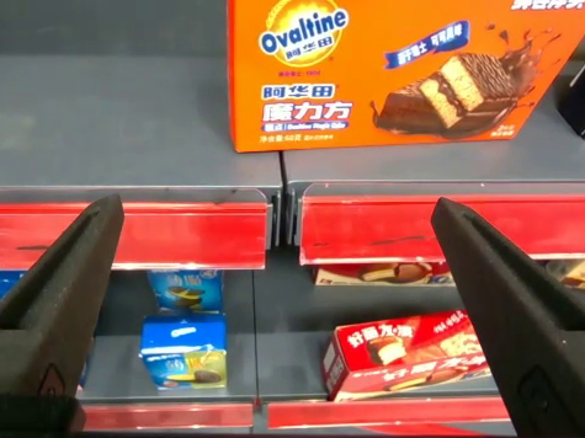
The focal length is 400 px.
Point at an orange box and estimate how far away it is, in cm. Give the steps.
Pixel: (389, 74)
Opposite edges: (229, 76), (554, 76)
Apparent span = 554 − 229 = 325 px
Real span ≈ 17.5 cm
Depth = focal length × real span / apparent span = 400 × 17.5 / 325 = 21.5 cm
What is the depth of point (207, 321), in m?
0.465
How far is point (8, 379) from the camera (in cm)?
6.5
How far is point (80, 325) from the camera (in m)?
0.090
